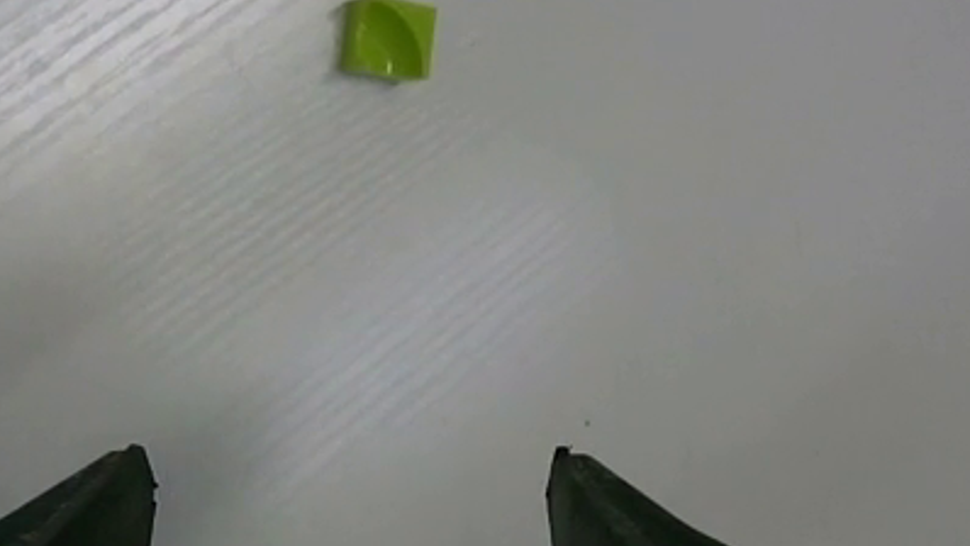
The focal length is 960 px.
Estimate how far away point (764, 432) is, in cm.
30.5
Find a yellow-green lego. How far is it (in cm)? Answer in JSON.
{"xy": [388, 35], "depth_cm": 20.9}
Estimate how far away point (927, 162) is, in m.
0.32
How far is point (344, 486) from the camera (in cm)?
23.4
